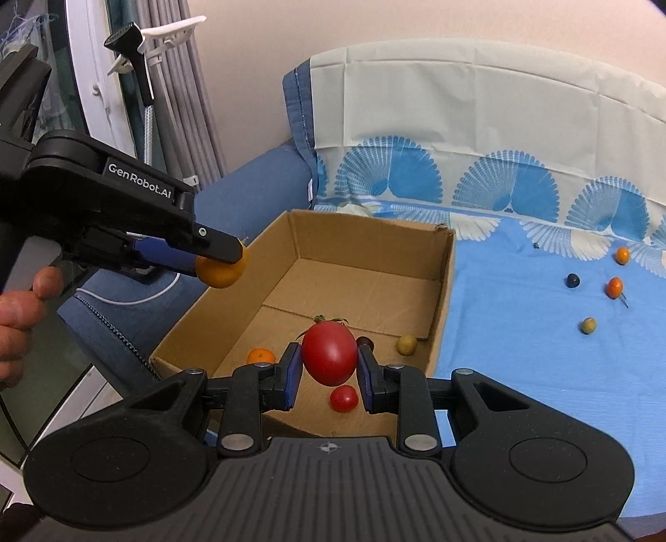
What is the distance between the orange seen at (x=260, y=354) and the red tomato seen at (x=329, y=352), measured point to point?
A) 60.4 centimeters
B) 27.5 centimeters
B
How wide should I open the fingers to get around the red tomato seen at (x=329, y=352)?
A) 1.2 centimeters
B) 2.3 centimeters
B
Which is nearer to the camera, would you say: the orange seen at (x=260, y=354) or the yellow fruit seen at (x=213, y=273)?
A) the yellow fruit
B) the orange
A
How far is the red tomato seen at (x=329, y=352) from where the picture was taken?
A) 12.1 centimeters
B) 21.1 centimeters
A
